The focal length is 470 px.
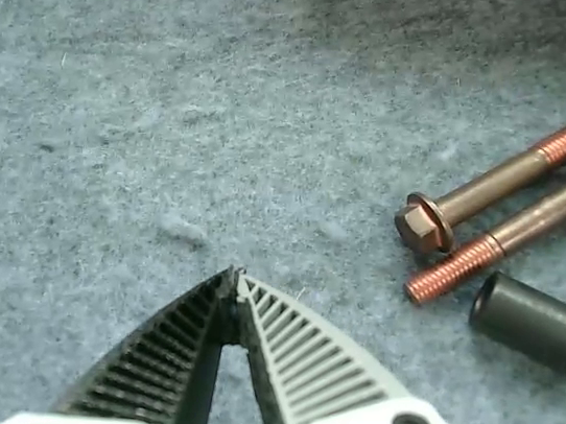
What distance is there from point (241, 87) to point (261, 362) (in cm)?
11.2

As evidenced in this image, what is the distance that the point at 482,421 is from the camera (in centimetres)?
13.6

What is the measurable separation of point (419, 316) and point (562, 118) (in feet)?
0.261

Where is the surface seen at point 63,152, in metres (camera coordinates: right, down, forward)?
(-0.085, -0.023, 0.179)

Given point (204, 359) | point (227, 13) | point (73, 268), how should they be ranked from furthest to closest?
point (227, 13), point (73, 268), point (204, 359)

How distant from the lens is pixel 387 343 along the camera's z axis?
0.145m

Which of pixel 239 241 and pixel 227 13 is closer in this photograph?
pixel 239 241

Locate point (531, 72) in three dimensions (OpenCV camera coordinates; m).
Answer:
(0.083, -0.047, 0.163)

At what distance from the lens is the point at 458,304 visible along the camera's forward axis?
0.477ft

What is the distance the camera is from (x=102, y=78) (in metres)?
0.188

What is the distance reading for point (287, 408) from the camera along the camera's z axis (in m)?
0.083

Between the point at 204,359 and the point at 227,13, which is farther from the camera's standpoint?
the point at 227,13

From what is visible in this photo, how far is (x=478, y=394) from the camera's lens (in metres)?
0.138

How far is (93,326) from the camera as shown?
0.508 ft

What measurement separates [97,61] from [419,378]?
0.168m

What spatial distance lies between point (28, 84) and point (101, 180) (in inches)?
2.35

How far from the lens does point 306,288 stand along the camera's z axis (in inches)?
6.01

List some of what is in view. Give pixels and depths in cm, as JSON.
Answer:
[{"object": "sleeve", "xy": [540, 322], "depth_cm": 12.7}]
